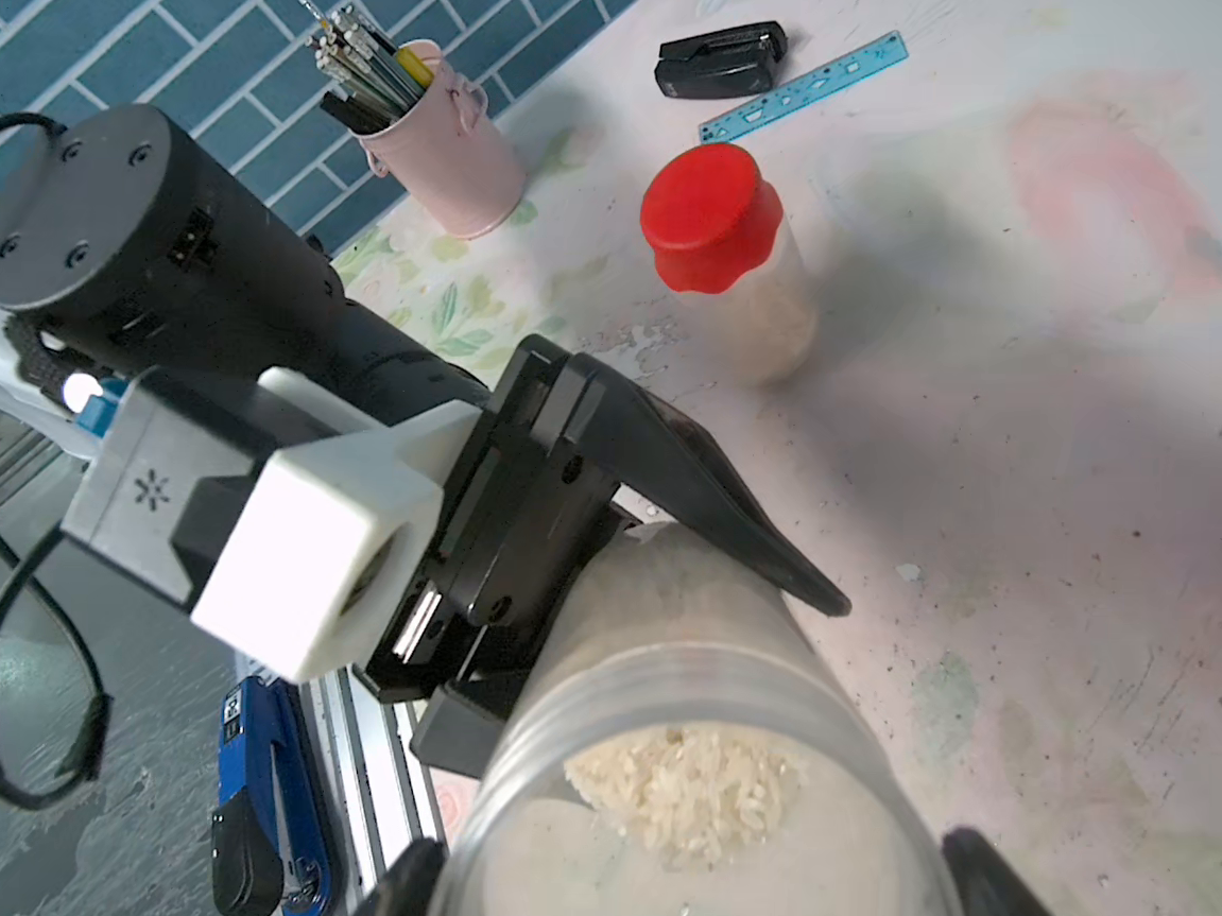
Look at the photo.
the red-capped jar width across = 68mm
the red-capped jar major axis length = 134mm
